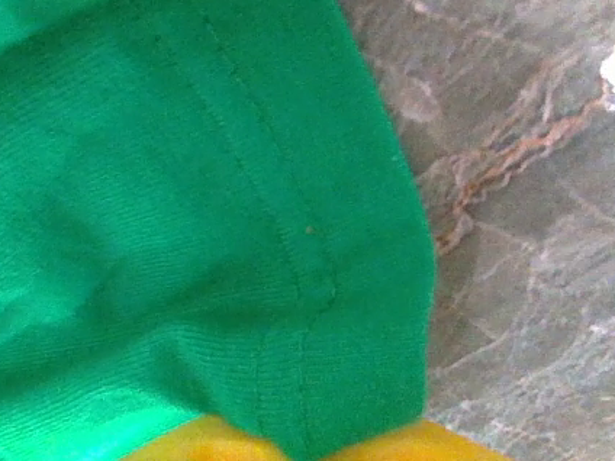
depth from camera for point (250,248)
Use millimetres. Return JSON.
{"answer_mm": 72}
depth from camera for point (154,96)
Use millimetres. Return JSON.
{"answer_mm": 64}
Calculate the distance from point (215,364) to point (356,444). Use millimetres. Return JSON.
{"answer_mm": 20}
